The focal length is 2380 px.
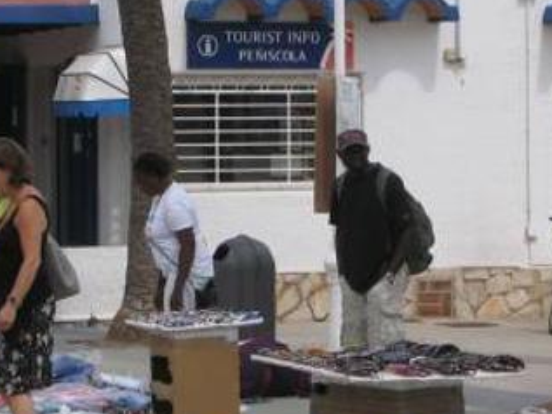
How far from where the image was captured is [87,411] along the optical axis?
1479 cm

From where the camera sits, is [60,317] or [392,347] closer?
[392,347]

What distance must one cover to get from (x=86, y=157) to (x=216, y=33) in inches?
85.1

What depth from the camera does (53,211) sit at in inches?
1001

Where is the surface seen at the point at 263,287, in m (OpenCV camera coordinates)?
(-0.08, 0.56, 16.37)

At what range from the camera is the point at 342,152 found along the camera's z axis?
44.4 ft

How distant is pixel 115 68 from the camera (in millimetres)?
23088

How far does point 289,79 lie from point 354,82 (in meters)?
4.76

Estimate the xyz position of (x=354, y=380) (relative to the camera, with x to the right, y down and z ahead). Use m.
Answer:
(0.32, 0.71, 9.69)

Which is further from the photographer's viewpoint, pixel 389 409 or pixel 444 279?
pixel 444 279

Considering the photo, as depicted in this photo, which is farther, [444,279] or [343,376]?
[444,279]

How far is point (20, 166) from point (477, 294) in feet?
46.7

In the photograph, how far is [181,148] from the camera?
23910 mm

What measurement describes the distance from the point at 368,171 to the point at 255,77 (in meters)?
10.7

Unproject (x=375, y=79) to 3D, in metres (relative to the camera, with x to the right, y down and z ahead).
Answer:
(1.03, -1.33, 24.73)

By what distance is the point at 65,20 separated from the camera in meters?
23.8

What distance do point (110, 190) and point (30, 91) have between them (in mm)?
2302

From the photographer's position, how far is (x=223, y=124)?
24070 millimetres

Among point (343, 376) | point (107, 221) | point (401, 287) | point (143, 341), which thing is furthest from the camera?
point (107, 221)

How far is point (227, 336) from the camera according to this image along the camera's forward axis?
1309 centimetres

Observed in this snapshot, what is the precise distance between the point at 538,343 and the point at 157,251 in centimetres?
776

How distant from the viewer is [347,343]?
45.2 feet

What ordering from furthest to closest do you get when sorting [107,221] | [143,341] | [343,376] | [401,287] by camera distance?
[107,221] → [143,341] → [401,287] → [343,376]
